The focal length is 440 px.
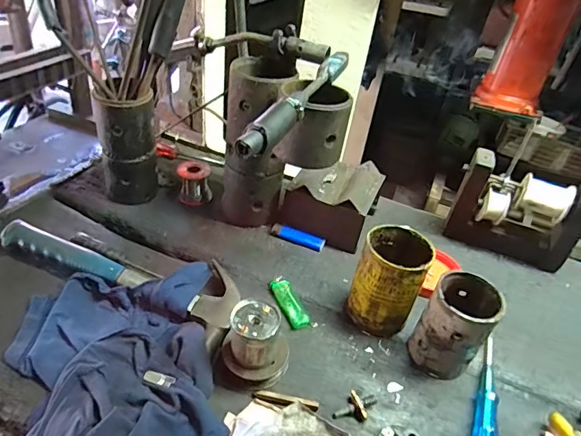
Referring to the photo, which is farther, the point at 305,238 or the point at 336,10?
the point at 336,10

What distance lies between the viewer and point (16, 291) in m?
0.527

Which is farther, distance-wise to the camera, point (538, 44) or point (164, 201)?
point (538, 44)

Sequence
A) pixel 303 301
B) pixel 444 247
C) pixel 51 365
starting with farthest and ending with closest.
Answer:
pixel 444 247 > pixel 303 301 > pixel 51 365

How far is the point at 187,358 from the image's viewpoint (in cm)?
46.0

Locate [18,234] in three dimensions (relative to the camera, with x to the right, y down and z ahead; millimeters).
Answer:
(-358, 21, 558)

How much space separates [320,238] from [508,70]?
51.0 cm

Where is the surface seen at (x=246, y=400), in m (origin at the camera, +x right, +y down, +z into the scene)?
(-0.047, 0.190, 0.458)

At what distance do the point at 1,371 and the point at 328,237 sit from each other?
43.2cm

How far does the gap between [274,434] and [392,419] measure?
0.126m

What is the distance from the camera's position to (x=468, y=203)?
2.190ft

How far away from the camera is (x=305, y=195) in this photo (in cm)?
63.7

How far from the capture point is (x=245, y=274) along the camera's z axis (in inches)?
23.72

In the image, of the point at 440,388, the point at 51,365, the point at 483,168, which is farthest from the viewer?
the point at 483,168

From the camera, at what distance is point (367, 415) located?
45.4 cm

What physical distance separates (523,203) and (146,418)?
550 millimetres

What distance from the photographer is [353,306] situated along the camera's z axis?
544 mm

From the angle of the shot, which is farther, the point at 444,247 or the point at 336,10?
the point at 336,10

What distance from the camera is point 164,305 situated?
0.518 m

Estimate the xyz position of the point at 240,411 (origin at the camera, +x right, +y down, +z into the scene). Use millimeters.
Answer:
(-51, 196, 444)

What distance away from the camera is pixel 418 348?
507 mm

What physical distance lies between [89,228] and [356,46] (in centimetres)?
55.5

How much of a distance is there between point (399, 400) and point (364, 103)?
0.826 m
